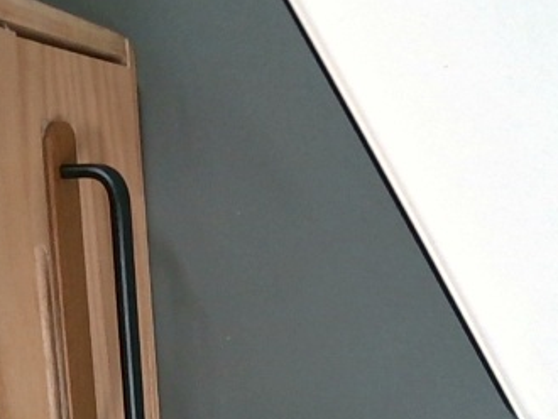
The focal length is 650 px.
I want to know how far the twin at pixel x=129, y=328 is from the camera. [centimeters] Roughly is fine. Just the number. 32
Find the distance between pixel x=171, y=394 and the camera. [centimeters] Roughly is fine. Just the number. 46
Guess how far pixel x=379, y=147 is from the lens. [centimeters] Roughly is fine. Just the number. 42
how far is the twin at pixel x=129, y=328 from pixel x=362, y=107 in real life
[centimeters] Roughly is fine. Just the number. 20
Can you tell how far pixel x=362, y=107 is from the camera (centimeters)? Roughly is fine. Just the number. 42
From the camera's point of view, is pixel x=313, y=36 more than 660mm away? No
